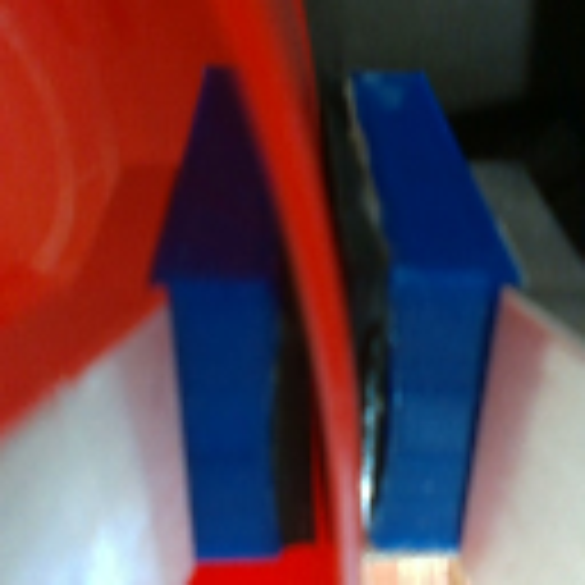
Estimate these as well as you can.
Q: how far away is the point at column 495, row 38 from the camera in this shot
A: Roughly 26.5 centimetres
